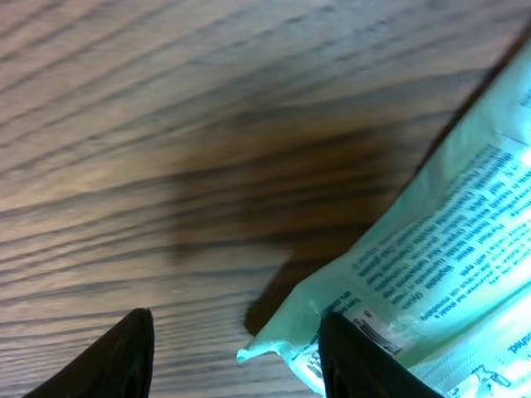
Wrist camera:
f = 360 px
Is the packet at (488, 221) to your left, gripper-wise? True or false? False
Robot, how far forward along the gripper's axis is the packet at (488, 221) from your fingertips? About 0.6 cm
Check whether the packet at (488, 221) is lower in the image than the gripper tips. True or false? False
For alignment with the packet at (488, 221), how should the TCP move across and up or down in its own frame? Right: 6.1 cm, up: 2.9 cm
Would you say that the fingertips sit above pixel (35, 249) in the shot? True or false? False
